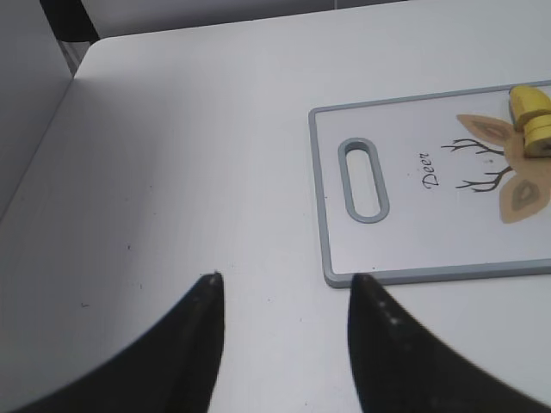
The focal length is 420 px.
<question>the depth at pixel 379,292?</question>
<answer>Looking through the camera, pixel 379,292 is about 105 mm away.</answer>
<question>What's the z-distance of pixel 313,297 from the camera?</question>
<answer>Looking through the camera, pixel 313,297 is about 350 mm away.</answer>
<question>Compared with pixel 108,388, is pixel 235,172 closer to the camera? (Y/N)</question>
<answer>N</answer>
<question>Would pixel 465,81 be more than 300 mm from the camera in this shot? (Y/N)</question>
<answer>Y</answer>
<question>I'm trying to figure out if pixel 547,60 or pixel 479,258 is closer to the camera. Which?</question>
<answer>Comparing pixel 547,60 and pixel 479,258, the smaller distance from the camera belongs to pixel 479,258.</answer>
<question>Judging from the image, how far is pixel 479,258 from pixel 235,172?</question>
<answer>The direct distance between pixel 479,258 and pixel 235,172 works out to 244 mm.</answer>
